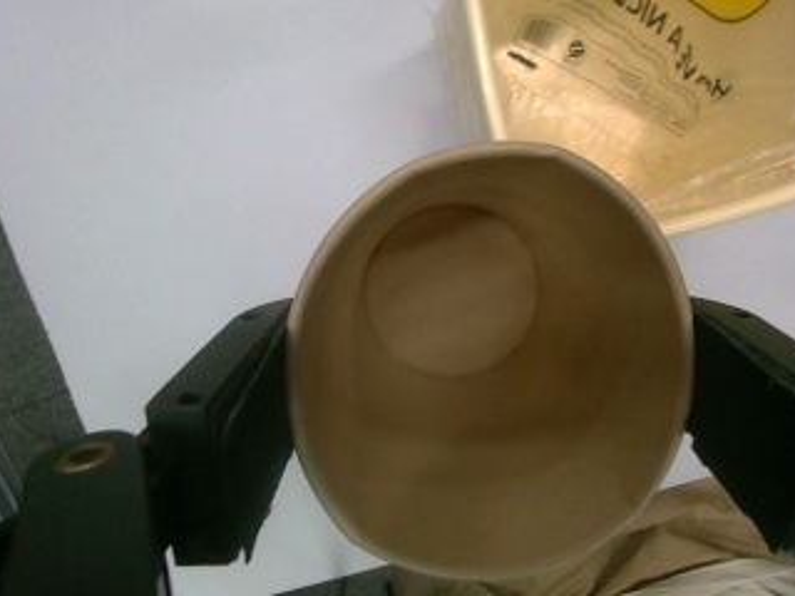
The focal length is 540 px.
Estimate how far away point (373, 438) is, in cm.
10.2
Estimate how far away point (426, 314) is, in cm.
16.1
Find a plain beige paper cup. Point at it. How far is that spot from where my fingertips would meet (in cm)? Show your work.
Where the fingertips would meet: at (483, 334), depth ≈ 11.4 cm
Plain beige paper cup: at (490, 334), depth ≈ 16.2 cm
Ahead = object depth - fingertip depth = 16.2 - 11.4 = 4.8 cm
Right of the fingertips ≈ 0.6 cm
Down from the fingertips ≈ 0.3 cm
Straight-line distance = sqrt(ahead^2 + right^2 + down^2) = sqrt(4.8^2 + 0.6^2 + 0.3^2) = 4.8 cm
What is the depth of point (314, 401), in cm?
8.7
